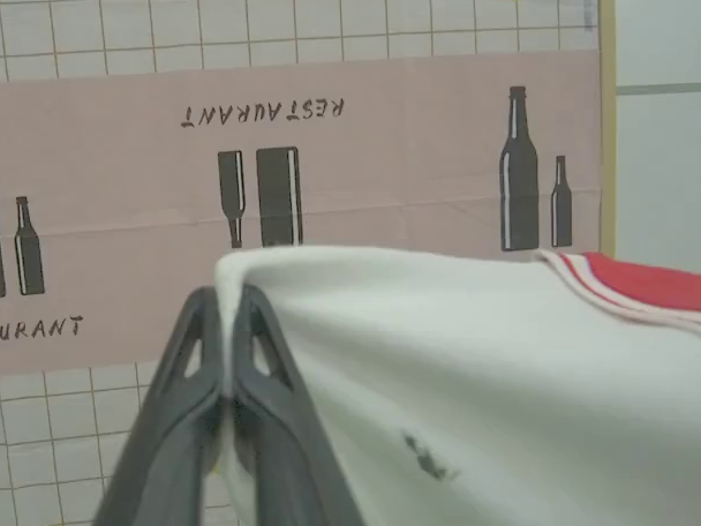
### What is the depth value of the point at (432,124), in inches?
25.7 inches

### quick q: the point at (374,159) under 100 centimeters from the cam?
yes

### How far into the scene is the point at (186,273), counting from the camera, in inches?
22.6 inches

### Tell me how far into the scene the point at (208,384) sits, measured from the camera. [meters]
0.079 meters

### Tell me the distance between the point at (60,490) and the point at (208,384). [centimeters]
60.3 centimeters

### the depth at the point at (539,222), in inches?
28.0 inches

